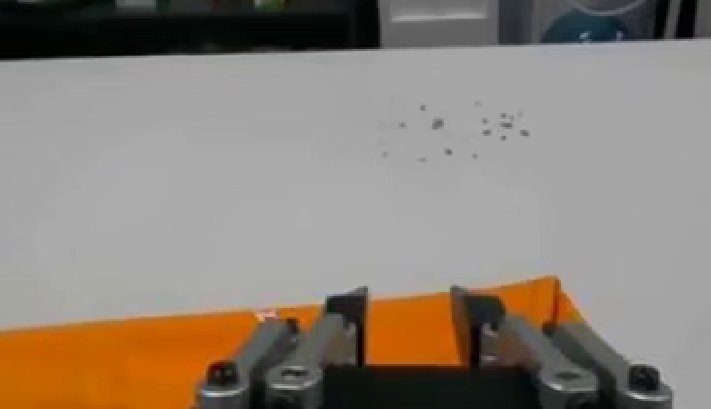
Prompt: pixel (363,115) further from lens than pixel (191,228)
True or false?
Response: true

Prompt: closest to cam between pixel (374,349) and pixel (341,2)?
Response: pixel (374,349)

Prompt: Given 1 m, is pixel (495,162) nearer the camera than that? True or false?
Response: true

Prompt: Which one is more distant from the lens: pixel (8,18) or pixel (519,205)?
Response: pixel (8,18)

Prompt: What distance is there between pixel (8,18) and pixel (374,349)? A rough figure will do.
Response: approximately 1.91 m

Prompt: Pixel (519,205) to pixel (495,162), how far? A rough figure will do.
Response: approximately 0.05 m

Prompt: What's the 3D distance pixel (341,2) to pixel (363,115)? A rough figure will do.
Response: approximately 1.26 m

